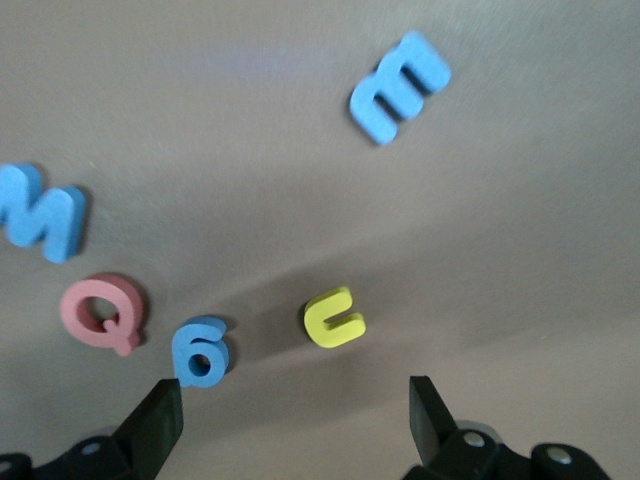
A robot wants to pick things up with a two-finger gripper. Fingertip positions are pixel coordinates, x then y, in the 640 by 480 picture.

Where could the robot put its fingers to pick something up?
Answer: [[307, 265], [353, 363]]

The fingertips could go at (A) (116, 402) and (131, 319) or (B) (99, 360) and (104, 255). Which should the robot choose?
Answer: B

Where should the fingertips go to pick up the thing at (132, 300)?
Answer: [[47, 333], [167, 287]]

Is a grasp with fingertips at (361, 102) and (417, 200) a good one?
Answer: No

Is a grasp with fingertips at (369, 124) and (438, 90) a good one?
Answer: No

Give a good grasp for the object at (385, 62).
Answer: [[353, 45], [433, 134]]

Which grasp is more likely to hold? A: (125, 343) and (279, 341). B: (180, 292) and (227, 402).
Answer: B

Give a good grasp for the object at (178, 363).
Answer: [[171, 381], [238, 316]]

